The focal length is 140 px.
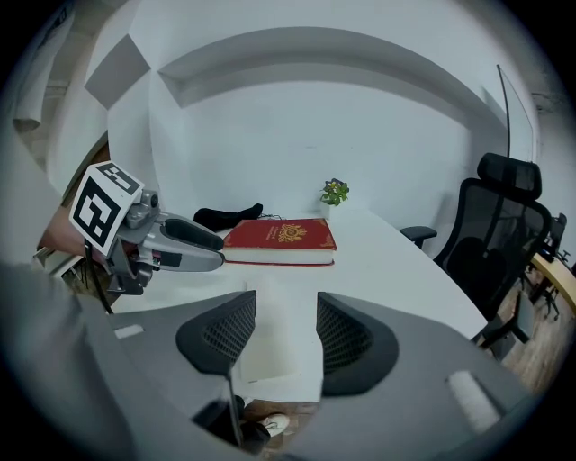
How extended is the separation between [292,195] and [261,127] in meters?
0.307

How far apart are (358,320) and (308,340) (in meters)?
0.143

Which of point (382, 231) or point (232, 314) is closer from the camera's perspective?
point (232, 314)

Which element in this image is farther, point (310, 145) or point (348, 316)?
point (310, 145)

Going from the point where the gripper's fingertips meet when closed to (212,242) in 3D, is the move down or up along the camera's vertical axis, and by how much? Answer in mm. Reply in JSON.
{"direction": "up", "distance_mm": 29}

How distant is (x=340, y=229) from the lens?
439 millimetres

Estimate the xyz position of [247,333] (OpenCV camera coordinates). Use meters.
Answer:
(-0.033, 0.089, 0.096)

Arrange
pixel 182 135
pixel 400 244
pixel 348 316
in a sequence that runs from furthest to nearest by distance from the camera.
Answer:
pixel 182 135, pixel 400 244, pixel 348 316

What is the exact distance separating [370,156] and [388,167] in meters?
0.103

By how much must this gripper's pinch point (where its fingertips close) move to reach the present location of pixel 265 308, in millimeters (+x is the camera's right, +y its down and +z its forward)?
(-29, 82, 100)

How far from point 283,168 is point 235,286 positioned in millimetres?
463

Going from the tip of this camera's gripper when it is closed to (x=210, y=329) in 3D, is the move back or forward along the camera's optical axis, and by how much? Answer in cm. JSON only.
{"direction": "back", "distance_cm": 5.0}

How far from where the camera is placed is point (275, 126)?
1.497 ft

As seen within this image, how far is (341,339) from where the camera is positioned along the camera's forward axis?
71mm

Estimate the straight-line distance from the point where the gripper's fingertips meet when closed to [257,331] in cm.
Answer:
12.5

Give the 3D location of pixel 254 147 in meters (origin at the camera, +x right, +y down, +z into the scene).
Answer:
(-0.130, -0.325, 0.495)

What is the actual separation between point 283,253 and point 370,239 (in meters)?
0.266

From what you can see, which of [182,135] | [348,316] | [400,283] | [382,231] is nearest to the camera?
[348,316]

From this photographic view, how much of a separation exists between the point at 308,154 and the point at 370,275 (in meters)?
0.474

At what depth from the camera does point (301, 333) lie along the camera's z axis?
0.548 feet

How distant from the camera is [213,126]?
455 mm

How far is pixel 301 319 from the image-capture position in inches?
7.42

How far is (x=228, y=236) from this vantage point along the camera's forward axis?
0.339 m

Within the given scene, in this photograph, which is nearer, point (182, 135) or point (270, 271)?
point (270, 271)

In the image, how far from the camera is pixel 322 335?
3.74 inches

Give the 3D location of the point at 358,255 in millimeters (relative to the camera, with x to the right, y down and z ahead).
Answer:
(180, 69, 314)

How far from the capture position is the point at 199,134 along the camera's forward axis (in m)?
0.468
